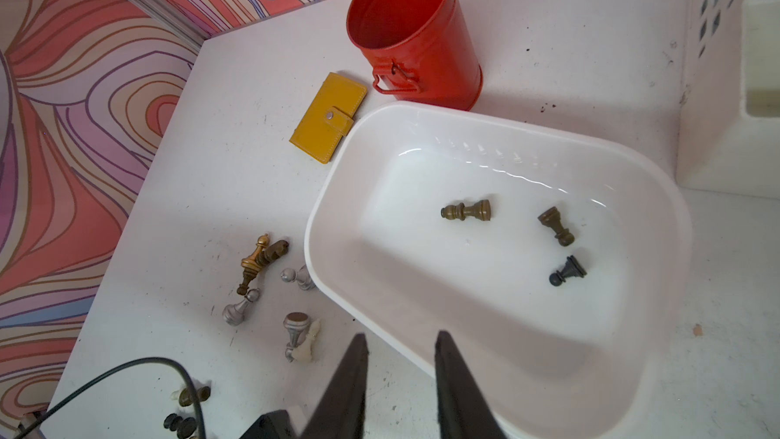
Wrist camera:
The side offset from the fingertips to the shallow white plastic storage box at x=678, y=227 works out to 14 cm right.
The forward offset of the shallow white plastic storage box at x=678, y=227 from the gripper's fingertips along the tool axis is 7 cm.
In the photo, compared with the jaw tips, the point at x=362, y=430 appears lower.
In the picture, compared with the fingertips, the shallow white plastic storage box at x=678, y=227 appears higher.
